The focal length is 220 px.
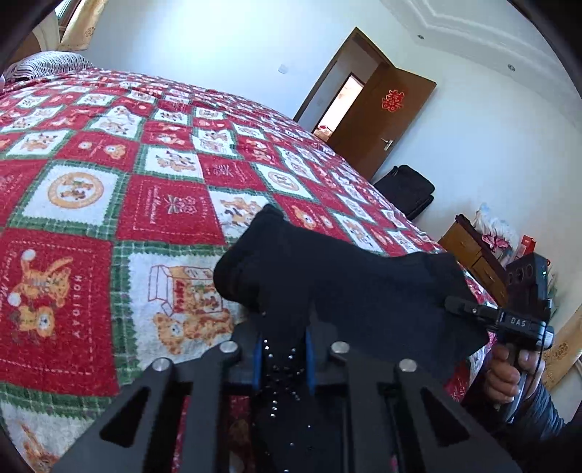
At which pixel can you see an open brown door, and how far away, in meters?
(381, 120), 2.228 meters

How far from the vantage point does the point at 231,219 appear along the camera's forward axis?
0.203 meters

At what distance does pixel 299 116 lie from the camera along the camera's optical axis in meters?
2.349

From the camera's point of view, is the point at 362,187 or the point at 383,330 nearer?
the point at 383,330

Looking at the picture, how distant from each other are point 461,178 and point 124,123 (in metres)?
2.509

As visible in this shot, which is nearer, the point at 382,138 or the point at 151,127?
the point at 151,127

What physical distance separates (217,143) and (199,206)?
8.55 inches

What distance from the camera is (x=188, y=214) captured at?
0.175m

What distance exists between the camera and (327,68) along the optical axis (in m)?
1.918

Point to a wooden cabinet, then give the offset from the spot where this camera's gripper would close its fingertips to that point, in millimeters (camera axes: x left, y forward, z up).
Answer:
[472, 254], offset (-1325, 1017, -11)

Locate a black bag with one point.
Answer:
(407,189)

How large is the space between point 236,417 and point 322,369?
0.059m

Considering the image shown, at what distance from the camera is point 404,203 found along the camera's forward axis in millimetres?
1993

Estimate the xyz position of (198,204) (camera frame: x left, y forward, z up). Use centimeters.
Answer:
(8.0, 19.3, 4.1)

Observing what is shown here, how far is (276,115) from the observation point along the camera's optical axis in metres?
1.148

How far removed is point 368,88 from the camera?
2.339 metres

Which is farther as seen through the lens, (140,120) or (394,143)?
(394,143)

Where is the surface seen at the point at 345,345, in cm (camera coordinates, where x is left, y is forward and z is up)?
(-2.5, 8.2, -3.9)

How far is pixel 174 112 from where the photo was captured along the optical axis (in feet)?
1.277

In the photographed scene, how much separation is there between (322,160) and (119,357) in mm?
709
